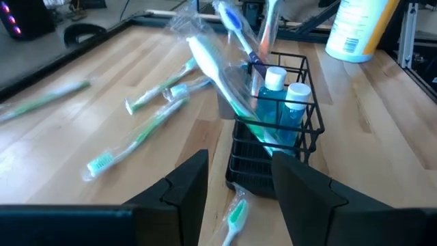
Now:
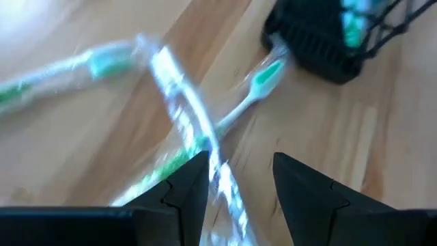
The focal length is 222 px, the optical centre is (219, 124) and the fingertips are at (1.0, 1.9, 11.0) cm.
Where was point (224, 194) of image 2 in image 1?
out of view
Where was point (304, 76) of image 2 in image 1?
[264, 202]
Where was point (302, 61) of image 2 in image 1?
[257, 193]
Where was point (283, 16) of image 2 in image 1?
[235, 172]
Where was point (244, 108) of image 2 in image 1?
[229, 242]
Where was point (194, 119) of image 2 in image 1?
out of view
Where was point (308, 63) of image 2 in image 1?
[260, 193]
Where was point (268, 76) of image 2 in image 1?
[238, 214]
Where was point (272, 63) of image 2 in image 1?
[238, 203]
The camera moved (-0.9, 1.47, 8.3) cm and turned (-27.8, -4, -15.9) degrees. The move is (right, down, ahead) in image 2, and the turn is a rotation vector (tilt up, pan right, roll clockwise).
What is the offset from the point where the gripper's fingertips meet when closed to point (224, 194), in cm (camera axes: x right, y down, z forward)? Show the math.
Match in image 1: out of view, so can't triangulate
Depth ≈ 13.5 cm
Right of the camera = (x - centre x) * depth / focal length = (224 - 219) * 13.5 / 222 = 0.3 cm
Down from the camera = (y - centre y) * depth / focal length = (194 - 124) * 13.5 / 222 = 4.3 cm
From the fingertips = (right, down, depth) - fingertips = (0.3, 4.3, 13.5) - (1.0, 1.9, 11.0) = (-0.7, 2.4, 2.5) cm
Between the fingers? no
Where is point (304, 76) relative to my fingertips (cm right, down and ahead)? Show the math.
Match in image 1: (264, 202)
Lens distortion: small
With the camera's turn undone = (264, 202) rotated by (27.8, 4, 15.9) degrees = (270, 104)
Parallax in x = 270 - 304 = -34 px
Pixels from centre = 270 - 219 = 51 px
Depth = (focal length * move right - pixels from centre * move ahead) / parallax = (222 * (-0.9) - 51 * 8.3) / (-34) = (-199.8 - 423.3) / (-34) = -623.1 / (-34) = 18.3 cm
Right of the camera = (x - centre x) * depth / focal length = (304 - 219) * 18.3 / 222 = 7.0 cm
Down from the camera = (y - centre y) * depth / focal length = (76 - 124) * 18.3 / 222 = -4.0 cm
From the fingertips = (right, down, depth) - fingertips = (7.0, -4.0, 18.3) - (1.0, 1.9, 11.0) = (6.0, -5.9, 7.3) cm
Between the fingers? no
